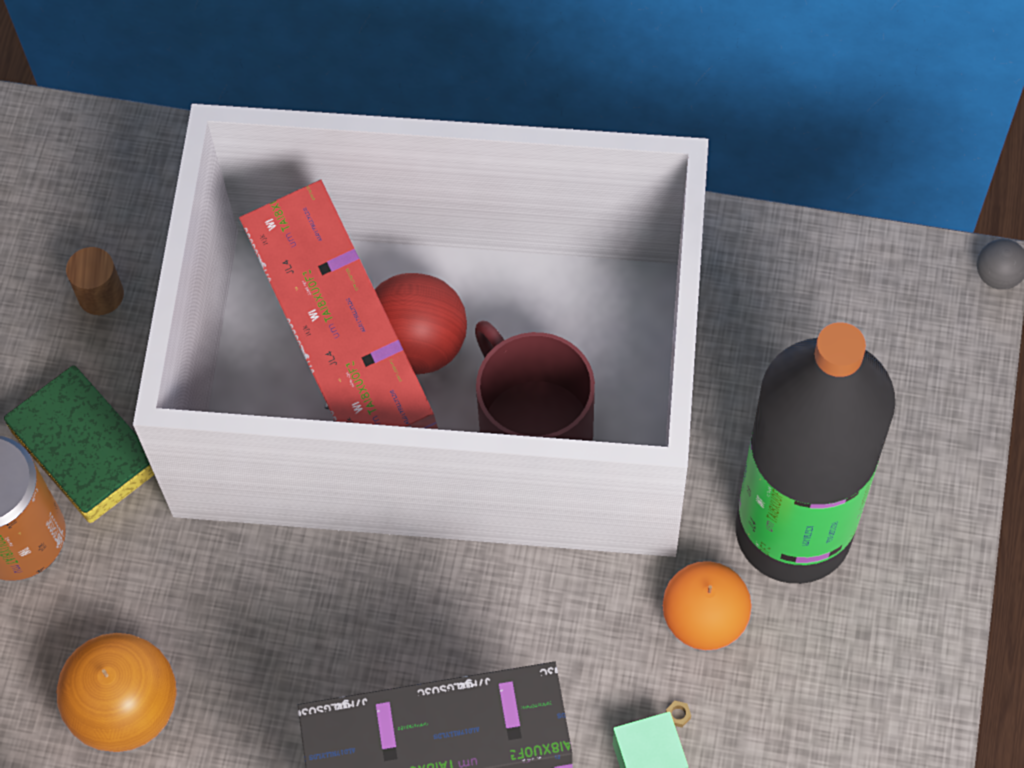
- What's the camera's distance to point (563, 497) (metres)? Leave out the unit.
= 1.55
- Work out how far the cylinder at pixel (95, 281) is from the camera's viewpoint. (in metres) Leave out the unit.
= 1.69
- depth from camera for point (241, 149)
(in metres) Leave out the unit.
= 1.64
- Estimate how far from the lens the nut at pixel (684, 709) is. (in metres) Leave out the unit.
= 1.57
